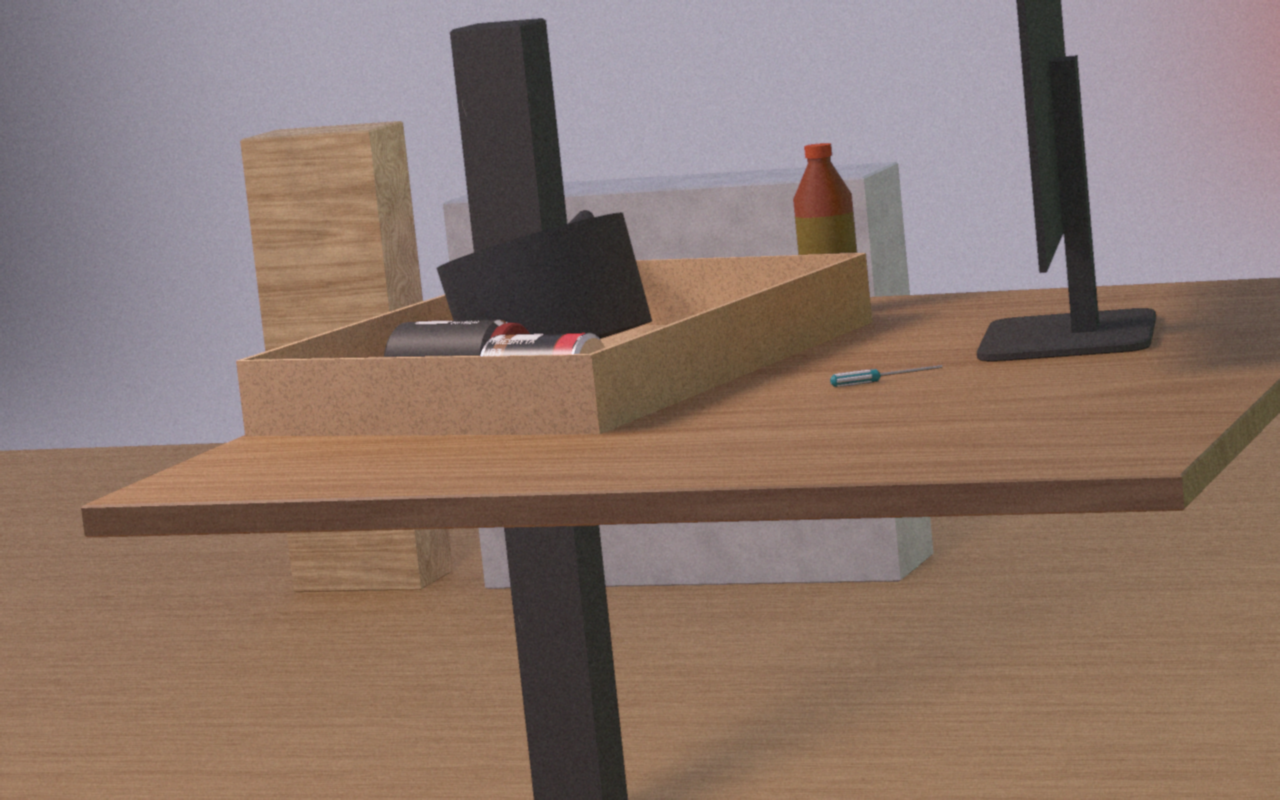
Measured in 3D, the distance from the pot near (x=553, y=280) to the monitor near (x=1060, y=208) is 1.7ft.
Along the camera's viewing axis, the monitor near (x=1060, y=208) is 11.8ft out.
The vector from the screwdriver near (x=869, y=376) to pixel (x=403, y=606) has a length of 11.8ft.
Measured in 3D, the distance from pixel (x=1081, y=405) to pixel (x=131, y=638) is 13.0ft.
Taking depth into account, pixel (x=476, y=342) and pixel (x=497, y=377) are 0.5ft apart.
